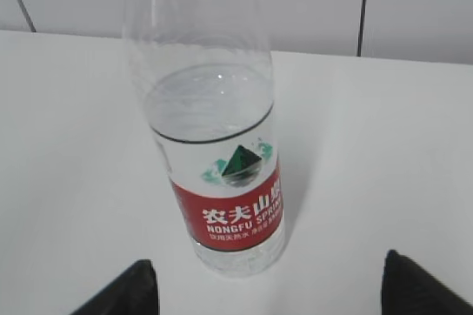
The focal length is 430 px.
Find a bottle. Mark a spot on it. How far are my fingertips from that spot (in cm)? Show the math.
Where the fingertips would meet: pixel (269, 283), depth ≈ 12.1 cm
Bottle: pixel (216, 138), depth ≈ 18.4 cm
Forward = object depth - fingertip depth = 18.4 - 12.1 = 6.3 cm
Right of the fingertips ≈ -2.3 cm
Down from the fingertips ≈ -4.9 cm
Straight-line distance = sqrt(forward^2 + right^2 + down^2) = sqrt(6.3^2 + (-2.3)^2 + (-4.9)^2) = 8.3 cm
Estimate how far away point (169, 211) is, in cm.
32.6
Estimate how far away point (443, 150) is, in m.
0.347
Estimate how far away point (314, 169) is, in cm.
34.5
